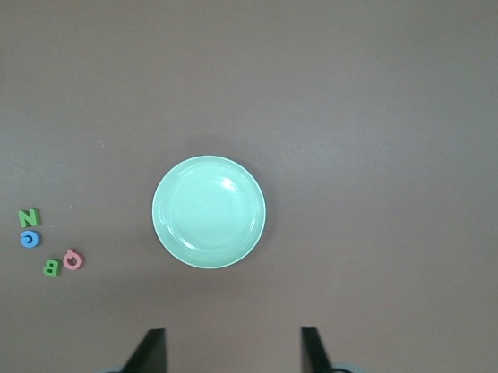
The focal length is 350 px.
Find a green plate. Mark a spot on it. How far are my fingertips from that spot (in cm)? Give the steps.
Where the fingertips would meet: pixel (232, 342), depth ~ 16.4 cm
Green plate: pixel (209, 205), depth ~ 62.2 cm
Ahead = object depth - fingertip depth = 62.2 - 16.4 = 45.8 cm
Right of the fingertips ~ -7.2 cm
Down from the fingertips ~ -7.9 cm
Total distance = sqrt(ahead**2 + right**2 + down**2) = sqrt(45.8**2 + (-7.2)**2 + (-7.9)**2) = 47.0 cm
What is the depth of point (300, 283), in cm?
63.9
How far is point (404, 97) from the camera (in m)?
0.606
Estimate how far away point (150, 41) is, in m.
0.600
